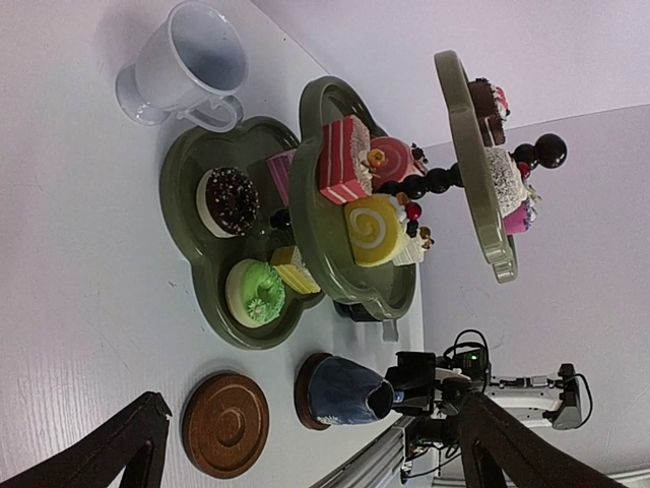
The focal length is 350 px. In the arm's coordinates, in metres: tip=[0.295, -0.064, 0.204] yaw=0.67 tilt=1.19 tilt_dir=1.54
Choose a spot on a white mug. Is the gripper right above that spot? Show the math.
White mug: at (186, 45)
Spot straight below the gripper: (74, 363)
Gap right in the picture: about 0.003 m
Gap up in the picture: about 0.259 m
Picture right, in the arm's axes = (cos(yaw), sin(yaw)) = (cos(0.67), sin(0.67)) = (0.784, 0.621)
Picture up, in the arm's axes = (-sin(yaw), cos(yaw)) = (-0.621, 0.784)
Move = gap right * picture right + gap up * picture up = 0.003 * (0.784, 0.621) + 0.259 * (-0.621, 0.784) = (-0.158, 0.205) m
New position = tip + move = (0.295, -0.064) + (-0.158, 0.205) = (0.137, 0.141) m
Distance to move = sqrt((-0.158)^2 + 0.205^2) = 0.259 m
Lined up (within 0.02 m)? 0.259 >= 0.02, so no
